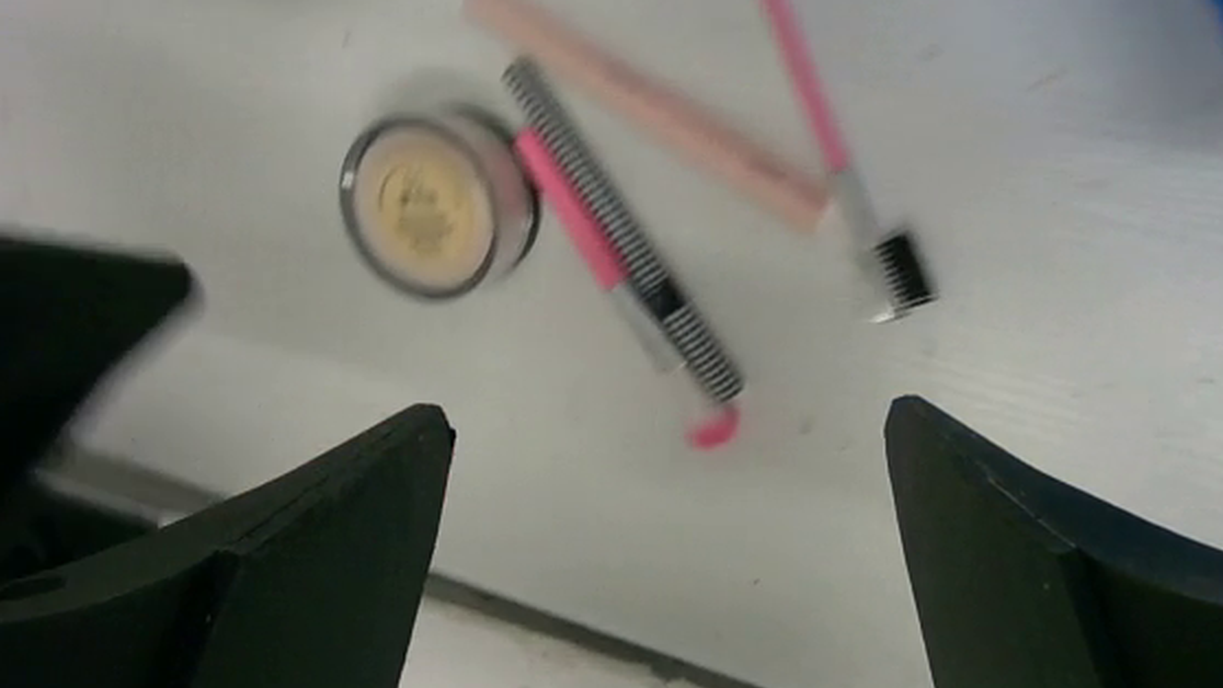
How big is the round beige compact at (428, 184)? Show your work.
True span ≈ 5.9 cm
Endpoints: (397, 118), (476, 286)
Apparent span = √((476 - 397)² + (286 - 118)²) = 186 px
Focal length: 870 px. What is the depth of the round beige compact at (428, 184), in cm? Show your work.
Depth = focal length · true span / apparent span = 870 · 5.9 / 186 = 27.6 cm
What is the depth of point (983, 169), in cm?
24.6
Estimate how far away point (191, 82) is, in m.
0.326
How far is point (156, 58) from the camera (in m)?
0.328
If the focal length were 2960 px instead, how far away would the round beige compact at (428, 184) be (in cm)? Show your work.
Depth = focal length · true span / apparent span = 2960 · 5.9 / 186 = 93.9 cm
